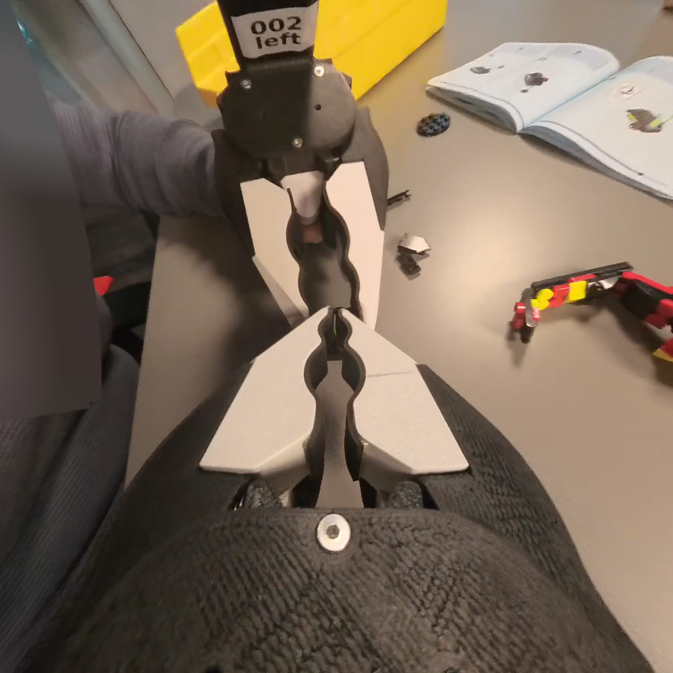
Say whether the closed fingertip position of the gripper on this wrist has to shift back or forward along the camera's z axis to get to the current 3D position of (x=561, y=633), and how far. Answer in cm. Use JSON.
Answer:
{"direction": "back", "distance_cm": 11.4}

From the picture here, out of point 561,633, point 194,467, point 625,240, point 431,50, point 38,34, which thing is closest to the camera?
point 561,633

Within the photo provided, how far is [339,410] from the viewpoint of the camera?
17.9cm

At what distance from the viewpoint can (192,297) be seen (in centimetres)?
26.8

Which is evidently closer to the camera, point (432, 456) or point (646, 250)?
point (432, 456)

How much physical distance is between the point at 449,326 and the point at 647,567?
13.3cm

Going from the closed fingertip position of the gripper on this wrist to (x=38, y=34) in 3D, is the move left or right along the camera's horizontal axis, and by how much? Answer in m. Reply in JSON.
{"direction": "left", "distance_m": 1.685}

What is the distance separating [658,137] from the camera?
198 mm

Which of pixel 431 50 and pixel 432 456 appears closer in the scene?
pixel 432 456

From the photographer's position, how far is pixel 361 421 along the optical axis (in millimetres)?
76

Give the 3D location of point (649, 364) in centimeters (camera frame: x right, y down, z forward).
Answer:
(16.1, 1.5, 14.6)

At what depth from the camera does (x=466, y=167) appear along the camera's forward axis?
0.25 m

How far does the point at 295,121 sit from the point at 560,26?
14.73 inches

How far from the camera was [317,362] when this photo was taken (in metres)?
0.10

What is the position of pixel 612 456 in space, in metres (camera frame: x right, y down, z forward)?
(0.130, 0.057, 0.133)

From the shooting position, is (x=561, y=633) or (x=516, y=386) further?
(x=516, y=386)

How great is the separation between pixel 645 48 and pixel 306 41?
0.33 metres

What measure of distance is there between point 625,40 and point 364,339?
413 mm

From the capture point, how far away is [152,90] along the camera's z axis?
79.23 inches

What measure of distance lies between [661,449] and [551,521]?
5.18 inches

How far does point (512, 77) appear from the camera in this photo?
26.6cm

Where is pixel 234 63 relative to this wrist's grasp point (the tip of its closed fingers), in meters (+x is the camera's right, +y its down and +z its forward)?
(-0.143, -0.370, 0.243)

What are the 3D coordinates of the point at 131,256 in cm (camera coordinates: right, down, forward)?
(-121.7, -47.5, 167.4)

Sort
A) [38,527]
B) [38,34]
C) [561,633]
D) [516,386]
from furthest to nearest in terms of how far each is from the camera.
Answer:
[38,34] → [38,527] → [516,386] → [561,633]

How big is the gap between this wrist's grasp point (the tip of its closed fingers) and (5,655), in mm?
341

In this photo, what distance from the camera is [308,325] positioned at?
0.385ft

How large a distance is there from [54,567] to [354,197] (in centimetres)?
34.5
